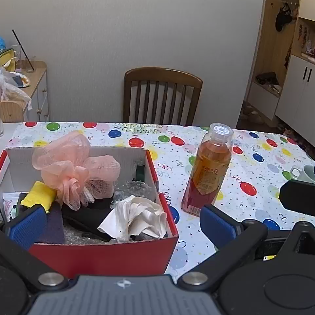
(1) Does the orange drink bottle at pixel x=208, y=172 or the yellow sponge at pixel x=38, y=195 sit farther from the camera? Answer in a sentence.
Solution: Comparing the yellow sponge at pixel x=38, y=195 and the orange drink bottle at pixel x=208, y=172, the more distant object is the orange drink bottle.
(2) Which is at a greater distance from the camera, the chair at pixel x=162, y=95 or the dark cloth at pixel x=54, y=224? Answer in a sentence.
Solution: As for the chair at pixel x=162, y=95 and the dark cloth at pixel x=54, y=224, the farther away is the chair.
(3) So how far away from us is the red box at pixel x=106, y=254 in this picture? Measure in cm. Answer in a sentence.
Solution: The distance from the camera to the red box at pixel x=106, y=254 is 28.7 cm.
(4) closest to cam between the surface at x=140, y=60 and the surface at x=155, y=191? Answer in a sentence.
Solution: Out of the surface at x=140, y=60 and the surface at x=155, y=191, closest to the camera is the surface at x=155, y=191.
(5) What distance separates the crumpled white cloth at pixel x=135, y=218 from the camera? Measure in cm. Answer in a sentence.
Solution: The crumpled white cloth at pixel x=135, y=218 sits 31.7 cm from the camera.
